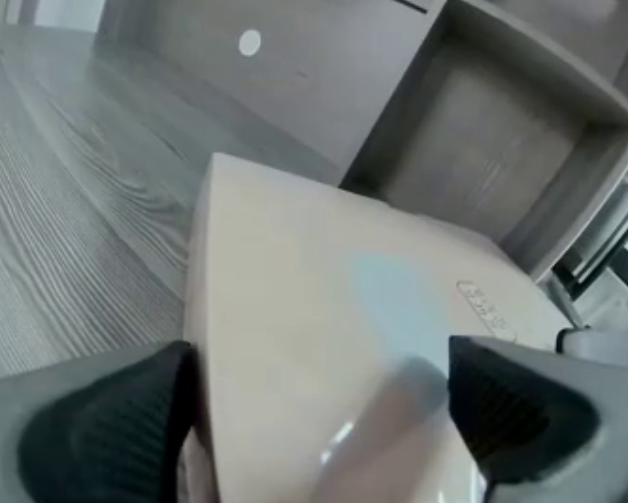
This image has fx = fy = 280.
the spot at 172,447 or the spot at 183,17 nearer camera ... The spot at 172,447.
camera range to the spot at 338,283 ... 11.8 centimetres.
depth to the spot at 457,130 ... 36.0 centimetres.
